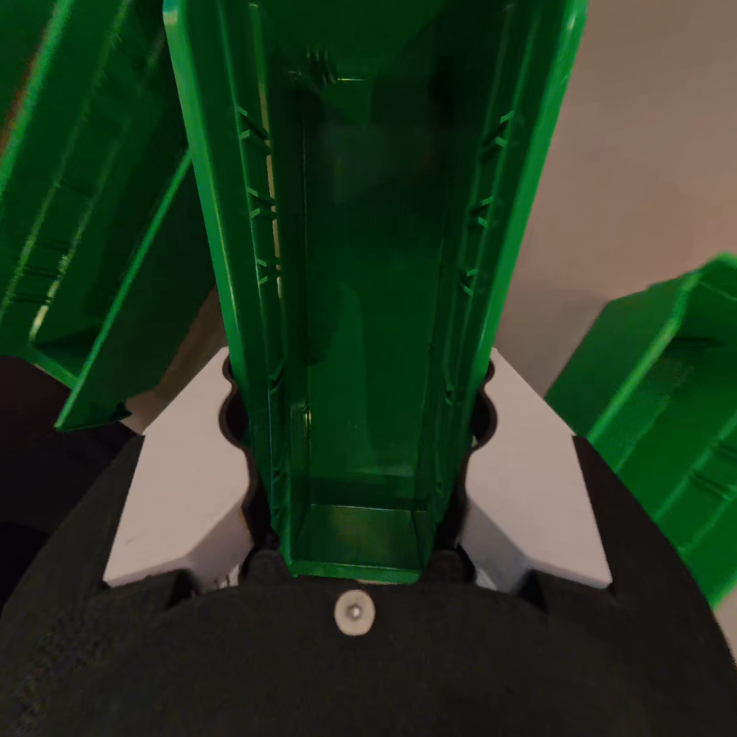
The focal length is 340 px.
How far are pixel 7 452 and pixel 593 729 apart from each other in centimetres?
52.6

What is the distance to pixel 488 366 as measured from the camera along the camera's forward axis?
0.115 metres

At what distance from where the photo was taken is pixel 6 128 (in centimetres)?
30.8

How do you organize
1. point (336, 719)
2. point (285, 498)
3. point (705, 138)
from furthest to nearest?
point (705, 138) > point (285, 498) > point (336, 719)

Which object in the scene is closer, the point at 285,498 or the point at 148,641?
the point at 148,641

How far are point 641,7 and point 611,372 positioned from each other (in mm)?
252

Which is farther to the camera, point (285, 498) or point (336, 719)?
point (285, 498)

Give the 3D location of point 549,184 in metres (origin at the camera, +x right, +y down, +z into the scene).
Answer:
(0.135, -0.137, 0.262)

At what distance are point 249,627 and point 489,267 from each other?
0.356 ft

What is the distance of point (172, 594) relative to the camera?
0.174 feet

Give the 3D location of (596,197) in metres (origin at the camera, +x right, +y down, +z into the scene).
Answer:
(0.168, -0.126, 0.259)

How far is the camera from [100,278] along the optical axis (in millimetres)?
293

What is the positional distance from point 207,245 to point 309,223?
0.120 meters

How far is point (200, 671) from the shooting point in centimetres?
4.2

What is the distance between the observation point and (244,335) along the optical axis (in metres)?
0.117

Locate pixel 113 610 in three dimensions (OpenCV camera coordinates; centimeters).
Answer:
(-4.0, 3.7, 5.1)

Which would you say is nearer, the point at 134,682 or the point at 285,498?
the point at 134,682

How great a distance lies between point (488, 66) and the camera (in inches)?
4.69

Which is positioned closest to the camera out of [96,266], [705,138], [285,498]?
[285,498]

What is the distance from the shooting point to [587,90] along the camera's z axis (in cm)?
25.1

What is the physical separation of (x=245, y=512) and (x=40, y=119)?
0.280 meters

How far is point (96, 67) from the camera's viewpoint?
211 mm

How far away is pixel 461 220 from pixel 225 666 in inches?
6.02
